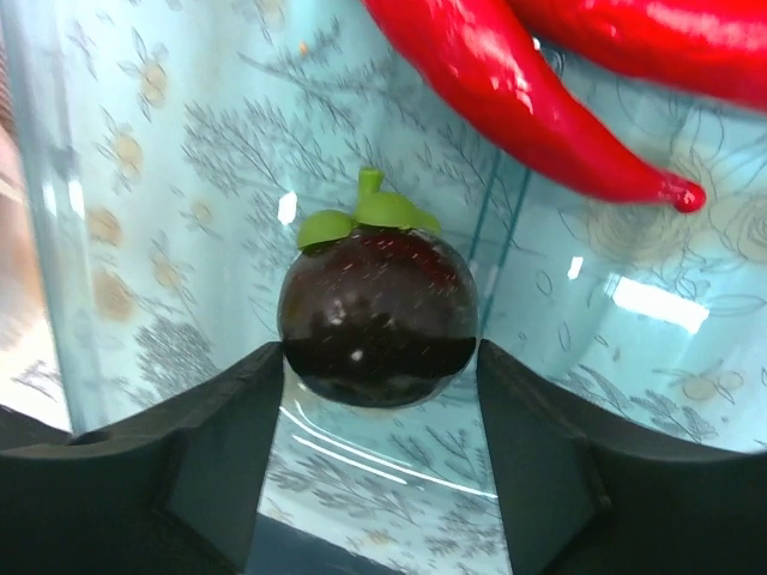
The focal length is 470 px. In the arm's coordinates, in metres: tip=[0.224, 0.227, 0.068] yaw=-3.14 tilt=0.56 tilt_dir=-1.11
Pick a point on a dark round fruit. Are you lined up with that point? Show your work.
Dark round fruit: at (378, 301)
Where the gripper would land: (379, 353)
Offset right in the picture ≈ 0.004 m
Offset up in the picture ≈ 0.024 m
Picture right, in the arm's axes = (cos(yaw), sin(yaw)) = (cos(-3.14), sin(-3.14)) = (-1.000, -0.002)
Picture up, in the arm's axes = (-sin(yaw), cos(yaw)) = (0.002, -1.000)
Move = offset right × picture right + offset up × picture up = 0.004 × (-1.000, -0.002) + 0.024 × (0.002, -1.000) = (-0.004, -0.024) m
Goal = tip + move = (0.224, 0.227) + (-0.004, -0.024) = (0.220, 0.203) m
Distance to move = √((-0.004)² + (-0.024)²) = 0.024 m
Lined up (within 0.02 m)? 0.024 ≥ 0.02, so no
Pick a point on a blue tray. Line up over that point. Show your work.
Blue tray: at (144, 180)
Where the gripper would land: (379, 353)
Offset right in the picture ≈ -0.125 m
Offset up in the picture ≈ 0.042 m
Picture right, in the arm's axes = (cos(yaw), sin(yaw)) = (cos(-3.14), sin(-3.14)) = (-1.000, -0.002)
Picture up, in the arm's axes = (-sin(yaw), cos(yaw)) = (0.002, -1.000)
Move = offset right × picture right + offset up × picture up = -0.125 × (-1.000, -0.002) + 0.042 × (0.002, -1.000) = (0.125, -0.042) m
Goal = tip + move = (0.224, 0.227) + (0.125, -0.042) = (0.349, 0.185) m
Distance to move = √(0.125² + (-0.042)²) = 0.132 m
Lined up to begin with (within 0.02 m)? 0.132 ≥ 0.02, so no
